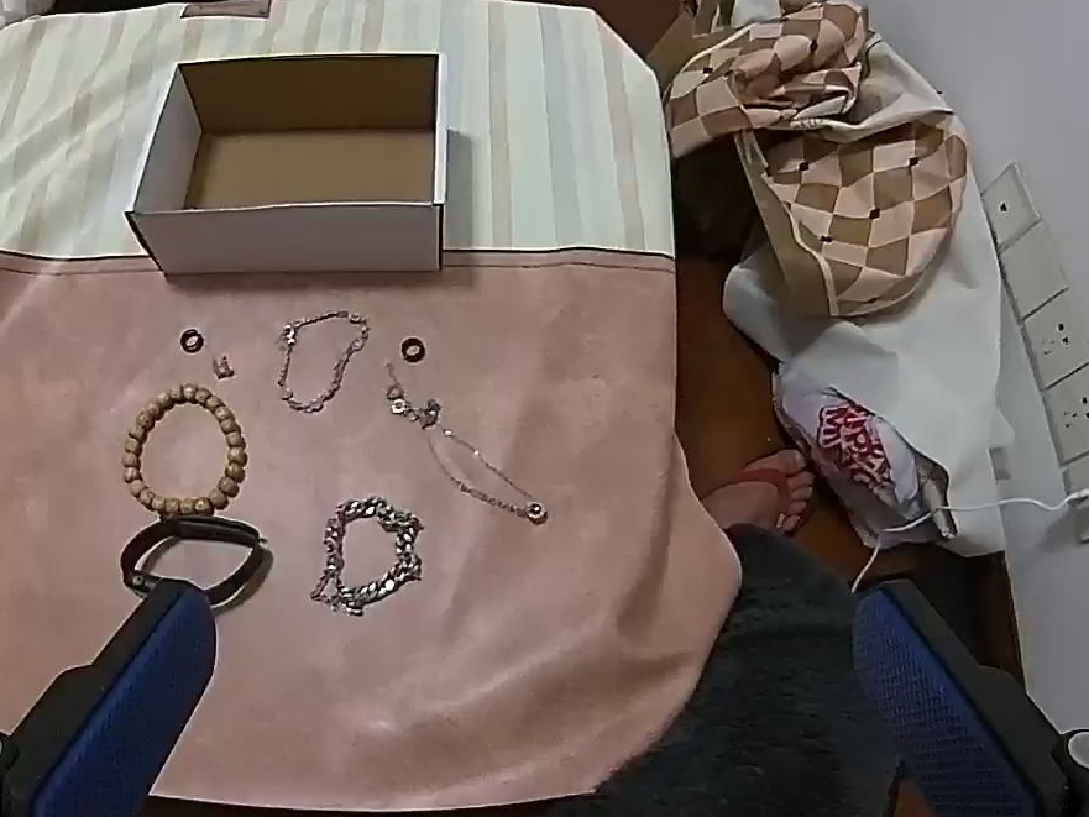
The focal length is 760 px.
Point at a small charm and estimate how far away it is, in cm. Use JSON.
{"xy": [399, 523], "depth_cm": 38.5}
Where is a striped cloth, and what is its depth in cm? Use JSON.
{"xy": [42, 132], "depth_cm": 45.7}
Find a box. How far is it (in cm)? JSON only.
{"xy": [289, 161], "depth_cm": 47.3}
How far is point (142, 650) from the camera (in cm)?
8.5
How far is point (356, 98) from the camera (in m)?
0.463
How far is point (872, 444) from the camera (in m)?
0.720
